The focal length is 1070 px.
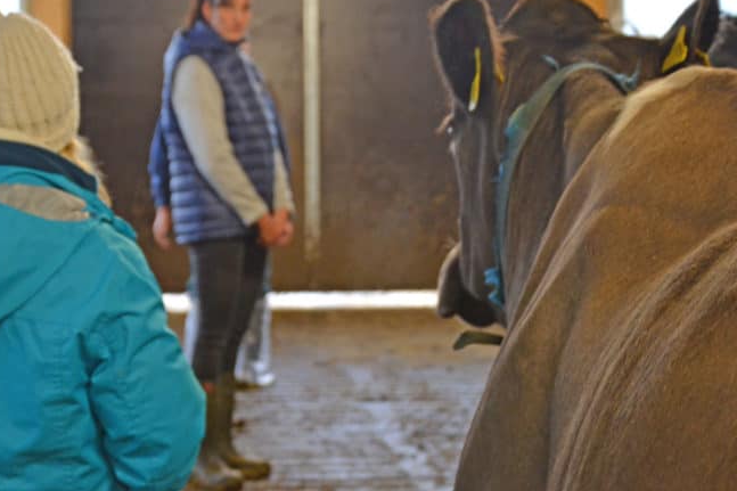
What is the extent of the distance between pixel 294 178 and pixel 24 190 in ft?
19.7

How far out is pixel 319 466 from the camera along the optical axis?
425 centimetres

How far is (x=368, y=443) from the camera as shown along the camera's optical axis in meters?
4.54

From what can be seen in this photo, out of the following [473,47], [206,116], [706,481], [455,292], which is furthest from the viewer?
[206,116]

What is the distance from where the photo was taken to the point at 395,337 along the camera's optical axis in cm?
673

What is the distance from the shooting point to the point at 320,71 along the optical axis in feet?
24.7

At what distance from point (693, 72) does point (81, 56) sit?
6.38 metres

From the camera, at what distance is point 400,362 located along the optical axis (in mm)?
6039

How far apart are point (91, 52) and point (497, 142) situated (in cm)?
578

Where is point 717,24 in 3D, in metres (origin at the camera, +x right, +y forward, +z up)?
(0.70, 2.18, 0.45)

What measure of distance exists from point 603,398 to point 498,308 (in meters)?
1.14

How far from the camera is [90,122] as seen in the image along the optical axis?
292 inches

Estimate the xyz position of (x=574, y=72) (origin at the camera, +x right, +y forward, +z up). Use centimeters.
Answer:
(37, 194, 31)

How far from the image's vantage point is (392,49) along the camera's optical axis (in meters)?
7.58

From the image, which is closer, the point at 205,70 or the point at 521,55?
the point at 521,55

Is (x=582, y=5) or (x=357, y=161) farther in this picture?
(x=357, y=161)

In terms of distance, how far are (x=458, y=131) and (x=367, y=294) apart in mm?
5631

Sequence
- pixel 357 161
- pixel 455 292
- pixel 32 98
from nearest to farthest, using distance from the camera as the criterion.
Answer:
1. pixel 32 98
2. pixel 455 292
3. pixel 357 161

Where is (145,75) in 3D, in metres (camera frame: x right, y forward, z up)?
(-1.56, 7.39, 1.19)

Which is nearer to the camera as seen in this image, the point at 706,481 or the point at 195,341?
the point at 706,481

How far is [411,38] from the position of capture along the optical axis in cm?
758

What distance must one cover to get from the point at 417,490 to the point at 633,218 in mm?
2785

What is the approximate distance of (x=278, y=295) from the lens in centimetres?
783
